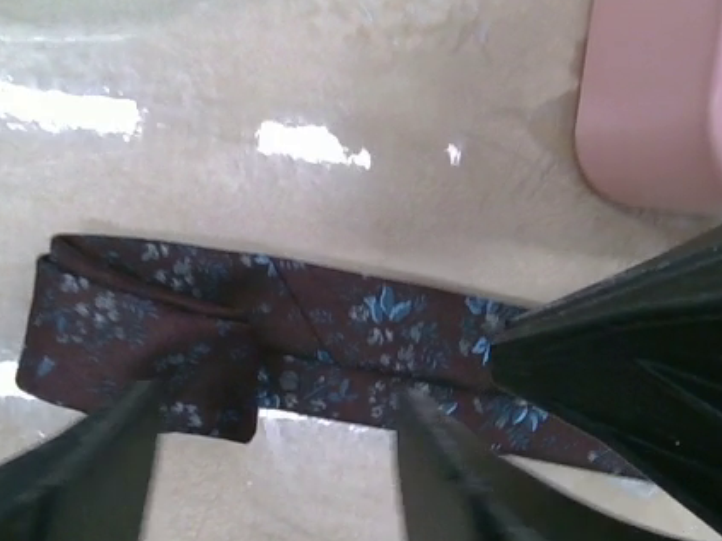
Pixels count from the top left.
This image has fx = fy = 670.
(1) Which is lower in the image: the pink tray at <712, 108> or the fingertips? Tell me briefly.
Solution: The fingertips are lower in the image.
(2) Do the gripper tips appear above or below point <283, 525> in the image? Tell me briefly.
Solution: In the image, the gripper tips are above point <283, 525>.
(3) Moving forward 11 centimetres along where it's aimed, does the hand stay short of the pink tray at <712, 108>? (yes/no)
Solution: No
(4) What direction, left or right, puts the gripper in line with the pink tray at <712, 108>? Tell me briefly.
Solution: Right, that's it.
